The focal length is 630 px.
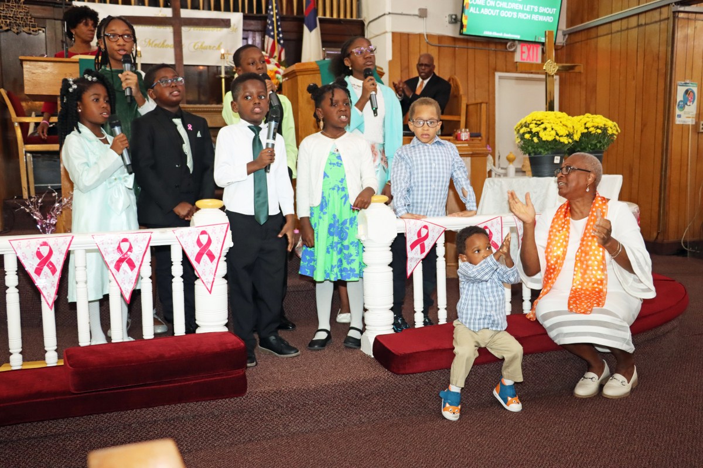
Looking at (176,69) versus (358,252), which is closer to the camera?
(358,252)

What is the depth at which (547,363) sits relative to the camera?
9.94 ft

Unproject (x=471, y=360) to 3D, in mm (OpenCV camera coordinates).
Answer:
(509, 539, 2672)

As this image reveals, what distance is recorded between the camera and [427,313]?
371 centimetres

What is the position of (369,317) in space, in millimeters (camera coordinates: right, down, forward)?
(88, 400, 2994)

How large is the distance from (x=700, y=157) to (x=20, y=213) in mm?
6954

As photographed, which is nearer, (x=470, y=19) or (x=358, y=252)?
(x=358, y=252)

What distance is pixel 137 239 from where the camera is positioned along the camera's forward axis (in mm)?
2645

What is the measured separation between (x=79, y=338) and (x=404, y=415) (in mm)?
1448

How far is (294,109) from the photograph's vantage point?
15.4ft

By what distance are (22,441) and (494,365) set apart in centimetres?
198

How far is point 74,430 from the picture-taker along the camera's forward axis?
236 cm

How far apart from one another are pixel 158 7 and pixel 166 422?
6.22 m

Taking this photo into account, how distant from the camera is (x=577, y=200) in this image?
2982 mm

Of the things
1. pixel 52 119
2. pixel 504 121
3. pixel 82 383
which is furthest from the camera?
pixel 504 121

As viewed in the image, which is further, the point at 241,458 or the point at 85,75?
the point at 85,75

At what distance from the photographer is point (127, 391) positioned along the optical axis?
2389mm

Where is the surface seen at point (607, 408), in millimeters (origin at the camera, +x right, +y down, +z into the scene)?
(1143, 779, 2811)

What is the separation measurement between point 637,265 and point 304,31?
5.97 m

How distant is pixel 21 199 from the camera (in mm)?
5676

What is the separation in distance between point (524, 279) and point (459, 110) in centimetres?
412

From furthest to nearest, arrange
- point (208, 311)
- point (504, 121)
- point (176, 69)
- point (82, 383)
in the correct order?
point (504, 121)
point (176, 69)
point (208, 311)
point (82, 383)

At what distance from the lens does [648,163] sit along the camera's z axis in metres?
7.27
